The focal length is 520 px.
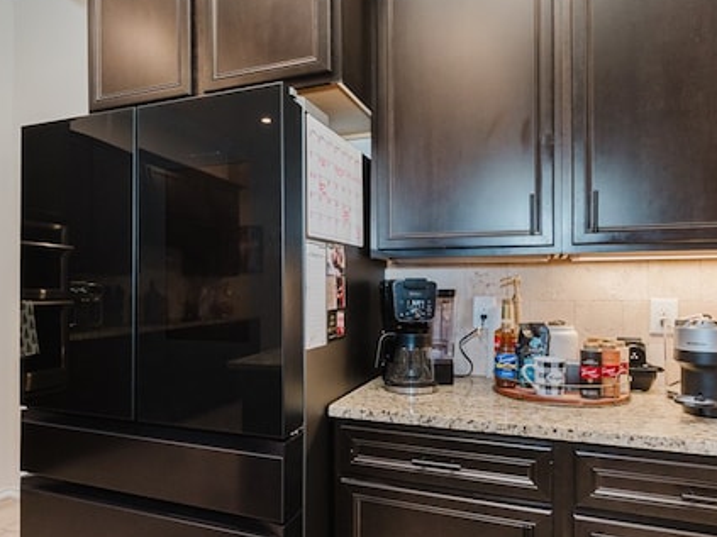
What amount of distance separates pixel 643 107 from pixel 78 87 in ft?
9.18

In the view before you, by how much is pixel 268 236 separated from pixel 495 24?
1.07 meters

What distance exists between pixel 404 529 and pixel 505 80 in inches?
57.3

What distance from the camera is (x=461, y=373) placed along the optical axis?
2128mm

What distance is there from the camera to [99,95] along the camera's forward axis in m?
1.95

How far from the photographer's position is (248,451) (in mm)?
1401

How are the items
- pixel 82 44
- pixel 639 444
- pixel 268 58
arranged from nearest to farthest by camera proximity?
pixel 639 444 < pixel 268 58 < pixel 82 44

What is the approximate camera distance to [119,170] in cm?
159

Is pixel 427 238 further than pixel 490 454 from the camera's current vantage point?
Yes

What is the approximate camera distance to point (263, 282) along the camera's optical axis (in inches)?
54.9

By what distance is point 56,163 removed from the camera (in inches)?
66.4

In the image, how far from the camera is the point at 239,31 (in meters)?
1.74

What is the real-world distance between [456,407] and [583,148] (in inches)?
35.8

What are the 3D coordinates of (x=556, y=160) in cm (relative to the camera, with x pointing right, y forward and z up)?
(63, 170, 35)

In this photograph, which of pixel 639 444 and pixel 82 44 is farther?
pixel 82 44

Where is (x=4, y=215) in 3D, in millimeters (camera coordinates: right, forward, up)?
(-2087, 2970, 308)

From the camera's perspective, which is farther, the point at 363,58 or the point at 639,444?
the point at 363,58

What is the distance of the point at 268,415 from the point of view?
54.2 inches

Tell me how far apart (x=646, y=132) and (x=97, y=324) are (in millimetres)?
1791

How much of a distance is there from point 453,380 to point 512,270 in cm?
51

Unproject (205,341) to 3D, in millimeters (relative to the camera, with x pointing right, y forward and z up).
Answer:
(-436, 1453, -209)

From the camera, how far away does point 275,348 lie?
138cm

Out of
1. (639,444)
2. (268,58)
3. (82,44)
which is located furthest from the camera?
(82,44)
